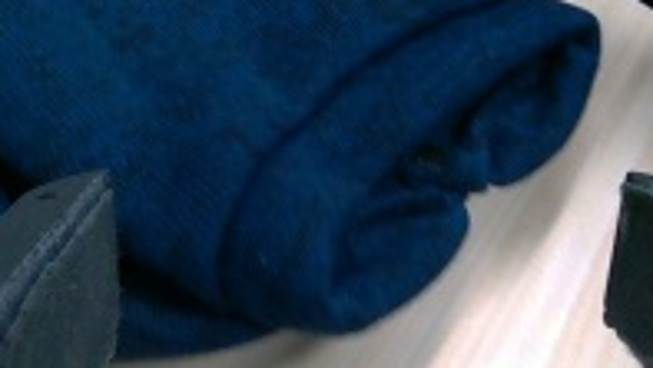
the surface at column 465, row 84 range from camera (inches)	7.9
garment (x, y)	column 164, row 74
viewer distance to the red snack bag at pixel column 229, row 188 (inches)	not visible
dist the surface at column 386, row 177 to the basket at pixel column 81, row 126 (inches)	no basket in this image
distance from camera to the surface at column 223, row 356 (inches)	6.7
